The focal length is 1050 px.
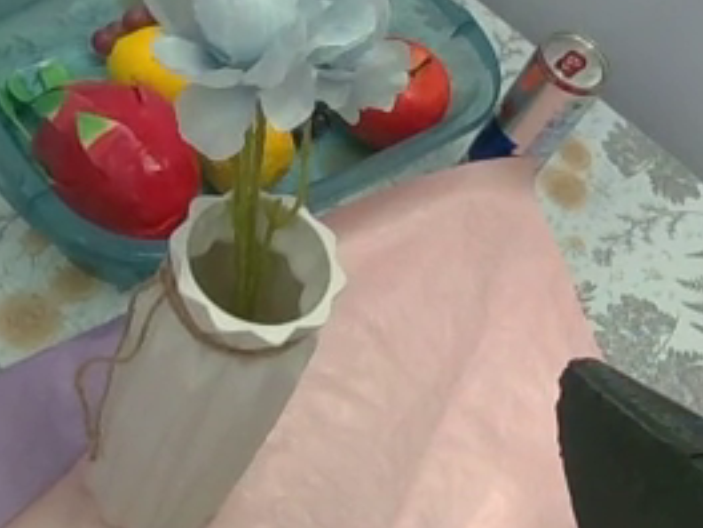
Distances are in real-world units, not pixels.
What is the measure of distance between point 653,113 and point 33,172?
0.558 meters

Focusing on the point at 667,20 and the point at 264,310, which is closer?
the point at 264,310

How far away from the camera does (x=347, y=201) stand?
2.339 feet

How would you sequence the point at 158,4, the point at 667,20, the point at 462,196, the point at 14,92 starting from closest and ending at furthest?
the point at 158,4 < the point at 14,92 < the point at 462,196 < the point at 667,20

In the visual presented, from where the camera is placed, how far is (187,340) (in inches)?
16.23

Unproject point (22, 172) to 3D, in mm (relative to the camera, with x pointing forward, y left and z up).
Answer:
(580, 187, 52)

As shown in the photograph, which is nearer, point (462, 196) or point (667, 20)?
point (462, 196)

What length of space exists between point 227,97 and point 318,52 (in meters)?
0.033

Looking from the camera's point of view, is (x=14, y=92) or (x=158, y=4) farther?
(x=14, y=92)

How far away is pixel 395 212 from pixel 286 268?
295 millimetres

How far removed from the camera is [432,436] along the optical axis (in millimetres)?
673

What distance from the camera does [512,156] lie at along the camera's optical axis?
75.7cm

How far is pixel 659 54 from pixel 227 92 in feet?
2.091

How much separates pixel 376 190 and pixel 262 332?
1.140 ft

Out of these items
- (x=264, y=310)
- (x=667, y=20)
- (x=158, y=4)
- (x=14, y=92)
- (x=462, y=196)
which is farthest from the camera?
(x=667, y=20)

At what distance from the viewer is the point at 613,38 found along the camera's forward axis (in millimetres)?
901

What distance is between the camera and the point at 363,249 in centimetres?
71.8

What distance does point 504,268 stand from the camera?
759mm

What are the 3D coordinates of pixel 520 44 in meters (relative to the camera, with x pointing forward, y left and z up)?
(0.909, -0.144, 0.189)

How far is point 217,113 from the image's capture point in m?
0.339

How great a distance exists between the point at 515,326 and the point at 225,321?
15.26 inches

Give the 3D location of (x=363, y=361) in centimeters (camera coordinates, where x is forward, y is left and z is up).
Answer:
(68.4, -0.7, -6.3)

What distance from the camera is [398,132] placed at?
74.3cm
